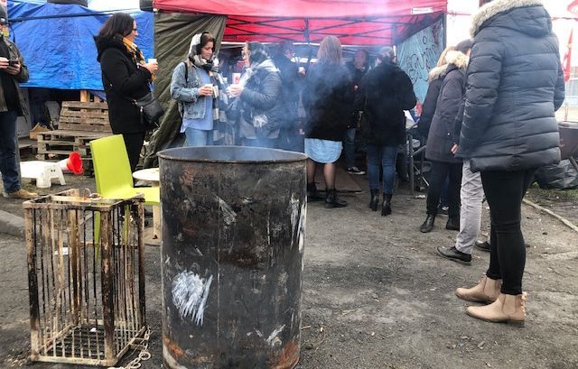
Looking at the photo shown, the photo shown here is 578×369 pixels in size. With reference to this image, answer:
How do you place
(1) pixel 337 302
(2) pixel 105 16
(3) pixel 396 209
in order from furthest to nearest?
(2) pixel 105 16 > (3) pixel 396 209 > (1) pixel 337 302

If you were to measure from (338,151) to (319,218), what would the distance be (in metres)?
1.01

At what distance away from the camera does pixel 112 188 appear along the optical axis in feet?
12.8

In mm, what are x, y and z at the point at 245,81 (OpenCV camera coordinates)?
(-511, -1202, 5441)

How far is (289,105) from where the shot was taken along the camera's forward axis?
231 inches

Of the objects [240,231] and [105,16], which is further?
[105,16]

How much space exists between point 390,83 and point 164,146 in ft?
11.1

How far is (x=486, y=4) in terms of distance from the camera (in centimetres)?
287

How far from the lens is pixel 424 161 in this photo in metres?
7.56

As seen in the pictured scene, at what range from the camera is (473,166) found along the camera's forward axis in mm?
2918

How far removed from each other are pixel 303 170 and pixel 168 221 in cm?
70

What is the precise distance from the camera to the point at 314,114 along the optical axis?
19.0 feet

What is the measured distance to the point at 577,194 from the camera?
7137 mm

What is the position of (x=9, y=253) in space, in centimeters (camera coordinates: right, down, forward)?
(-242, 60, 403)

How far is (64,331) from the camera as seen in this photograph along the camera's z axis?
105 inches

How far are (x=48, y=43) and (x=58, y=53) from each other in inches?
10.1

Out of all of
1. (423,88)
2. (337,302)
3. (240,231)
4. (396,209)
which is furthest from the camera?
(423,88)

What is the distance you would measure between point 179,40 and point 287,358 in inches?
206

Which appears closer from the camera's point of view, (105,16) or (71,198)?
(71,198)

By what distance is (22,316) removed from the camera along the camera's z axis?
9.62ft

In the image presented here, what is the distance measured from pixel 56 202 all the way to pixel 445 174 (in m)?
3.73

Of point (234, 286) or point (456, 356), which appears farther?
point (456, 356)

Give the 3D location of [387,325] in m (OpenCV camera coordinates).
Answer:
(0.63, 0.90, 2.96)
